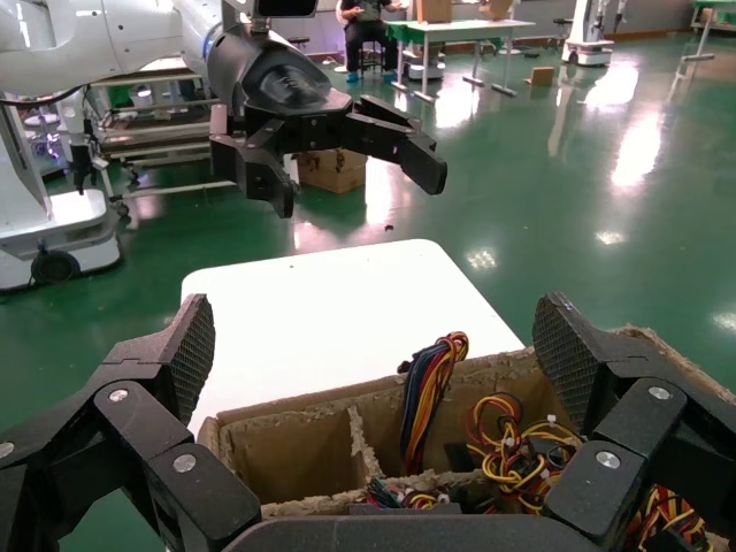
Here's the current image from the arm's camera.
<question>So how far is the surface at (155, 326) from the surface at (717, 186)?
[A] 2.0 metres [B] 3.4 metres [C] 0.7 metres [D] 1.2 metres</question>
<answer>B</answer>
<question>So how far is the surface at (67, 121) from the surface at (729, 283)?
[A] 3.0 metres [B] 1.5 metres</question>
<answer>A</answer>
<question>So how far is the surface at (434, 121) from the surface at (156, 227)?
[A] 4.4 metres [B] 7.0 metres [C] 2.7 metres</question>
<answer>C</answer>
